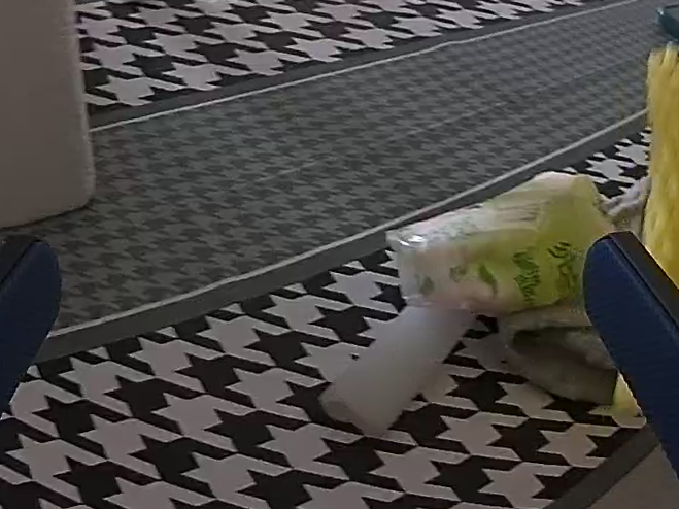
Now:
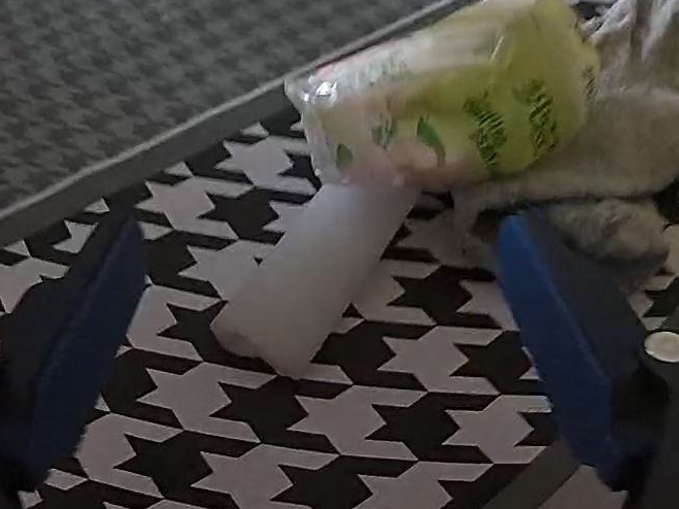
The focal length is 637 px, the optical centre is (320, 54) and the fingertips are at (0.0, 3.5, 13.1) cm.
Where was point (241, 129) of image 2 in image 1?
[344, 263]
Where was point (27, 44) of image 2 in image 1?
[169, 178]
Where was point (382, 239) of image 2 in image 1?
[445, 349]
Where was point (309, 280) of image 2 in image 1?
[391, 372]
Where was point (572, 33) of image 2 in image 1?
[595, 209]
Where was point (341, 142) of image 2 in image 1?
[427, 276]
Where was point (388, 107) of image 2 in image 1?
[462, 255]
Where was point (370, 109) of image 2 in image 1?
[449, 255]
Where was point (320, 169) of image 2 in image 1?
[408, 295]
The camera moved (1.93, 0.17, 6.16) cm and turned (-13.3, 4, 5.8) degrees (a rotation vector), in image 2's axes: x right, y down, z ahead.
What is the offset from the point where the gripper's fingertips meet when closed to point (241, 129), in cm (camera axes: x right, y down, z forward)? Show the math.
In image 1: (344, 263)
Lens distortion: small
Without the rotation = (344, 263) rotated by (13.3, -4, -5.8) degrees = (312, 107)
Shift in x = 312 − 241 = 71 px
Pixels from centre = 312 − 320 = -8 px
Depth = (focal length × move right − pixels from centre × move ahead) ÷ shift = (637 × 1.93 − (-8) × 6.16) ÷ 71 = (1229.41 − (-49.28)) ÷ 71 = 1278.69 ÷ 71 = 18.0 cm
Right of the camera = (x − centre x) × depth ÷ focal length = (241 − 320) × 18.0 ÷ 637 = -2.2 cm
Down from the camera = (y − centre y) × depth ÷ focal length = (129 − 54) × 18.0 ÷ 637 = 2.1 cm
Offset = (right, down, depth) − fingertips = (-2.2, 2.1, 18.0) − (0.0, 3.5, 13.1) = (-2.2, -1.4, 4.9) cm
Would closing now pinch that exact spot? no
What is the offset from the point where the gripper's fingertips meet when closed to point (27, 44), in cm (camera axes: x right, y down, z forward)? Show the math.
In image 1: (169, 178)
Lens distortion: too large to triangulate
Depth ≈ 19.3 cm
Right of the camera ≈ -9.6 cm
Down from the camera ≈ -0.3 cm
Offset = (right, down, depth) − fingertips = (-9.6, -0.3, 19.3) − (0.0, 3.5, 13.1) = (-9.6, -3.8, 6.2) cm
Would closing now pinch that exact spot? no
